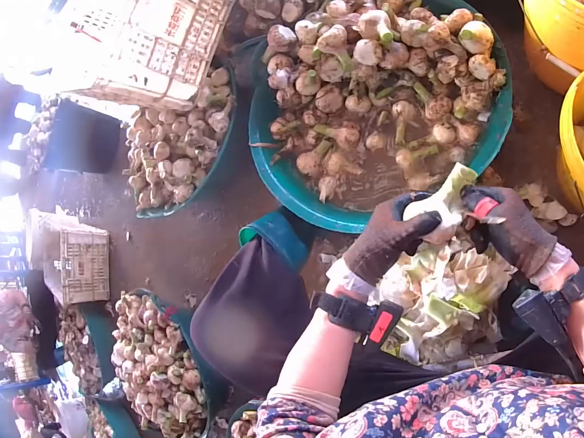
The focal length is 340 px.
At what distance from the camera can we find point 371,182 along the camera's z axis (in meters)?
0.678

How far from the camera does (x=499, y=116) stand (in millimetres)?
477

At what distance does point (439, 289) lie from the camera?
0.480m

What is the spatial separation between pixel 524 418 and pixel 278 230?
52.6 centimetres

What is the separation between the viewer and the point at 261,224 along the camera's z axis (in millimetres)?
653

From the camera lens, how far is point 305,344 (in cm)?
36.9

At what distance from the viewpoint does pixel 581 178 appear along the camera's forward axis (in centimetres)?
32.7

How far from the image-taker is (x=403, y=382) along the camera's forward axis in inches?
16.46

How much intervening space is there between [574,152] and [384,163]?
1.191 ft

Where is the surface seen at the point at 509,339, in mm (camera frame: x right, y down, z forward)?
(408, 244, 527)

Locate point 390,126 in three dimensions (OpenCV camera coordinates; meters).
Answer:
(0.191, -0.187, 0.638)

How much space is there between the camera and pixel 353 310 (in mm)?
376

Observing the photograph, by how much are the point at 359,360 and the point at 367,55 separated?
49.4 centimetres

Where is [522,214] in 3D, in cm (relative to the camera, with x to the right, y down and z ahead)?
(24.1, -0.5, 29.6)

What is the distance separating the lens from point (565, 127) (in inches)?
13.41

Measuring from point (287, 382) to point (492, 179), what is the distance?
54.0 cm

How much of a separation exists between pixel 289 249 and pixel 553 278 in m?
0.449
